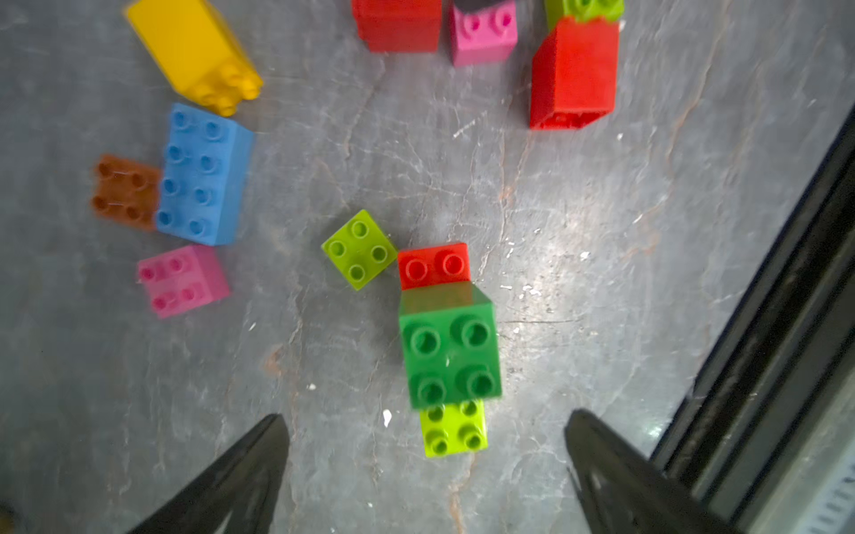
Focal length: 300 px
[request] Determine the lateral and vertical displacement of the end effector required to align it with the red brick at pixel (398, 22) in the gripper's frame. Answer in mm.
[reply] Left: 13mm, up: 122mm
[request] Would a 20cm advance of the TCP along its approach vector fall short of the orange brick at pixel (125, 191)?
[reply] No
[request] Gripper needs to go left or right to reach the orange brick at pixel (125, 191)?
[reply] Left
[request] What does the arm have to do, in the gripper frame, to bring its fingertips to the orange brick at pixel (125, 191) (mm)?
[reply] Left: 159mm, up: 50mm, forward: 97mm
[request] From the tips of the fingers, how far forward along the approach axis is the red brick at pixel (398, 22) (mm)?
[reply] ~119mm
